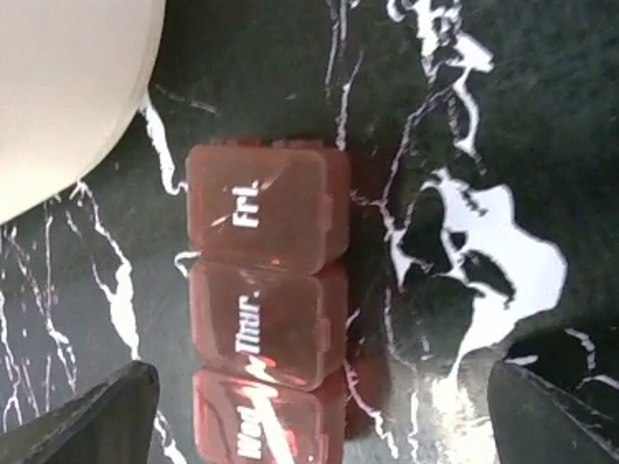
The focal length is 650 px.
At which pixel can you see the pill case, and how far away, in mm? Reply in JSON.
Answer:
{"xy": [266, 326], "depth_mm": 154}

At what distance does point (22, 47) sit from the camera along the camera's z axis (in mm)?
128

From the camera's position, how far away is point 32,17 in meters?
0.128

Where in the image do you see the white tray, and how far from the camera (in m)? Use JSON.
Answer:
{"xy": [10, 94], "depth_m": 0.131}

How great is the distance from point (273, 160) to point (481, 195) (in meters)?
0.047

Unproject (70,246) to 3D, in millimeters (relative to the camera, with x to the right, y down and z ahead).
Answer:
(-81, 5, 222)

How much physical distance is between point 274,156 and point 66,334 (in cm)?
12.9

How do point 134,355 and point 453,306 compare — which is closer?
point 134,355

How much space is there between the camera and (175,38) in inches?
7.18

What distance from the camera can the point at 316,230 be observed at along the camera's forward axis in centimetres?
14.3

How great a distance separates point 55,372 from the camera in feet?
0.785

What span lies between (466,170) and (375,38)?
3.8 cm

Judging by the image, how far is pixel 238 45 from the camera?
6.76 inches

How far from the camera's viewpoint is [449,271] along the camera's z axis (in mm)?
152

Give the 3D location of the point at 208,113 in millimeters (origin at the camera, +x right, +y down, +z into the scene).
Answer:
(-28, -33, 181)

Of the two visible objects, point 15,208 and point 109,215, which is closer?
point 15,208

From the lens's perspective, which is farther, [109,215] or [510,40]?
[109,215]

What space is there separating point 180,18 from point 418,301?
10.0cm

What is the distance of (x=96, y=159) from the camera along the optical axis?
18.4 centimetres
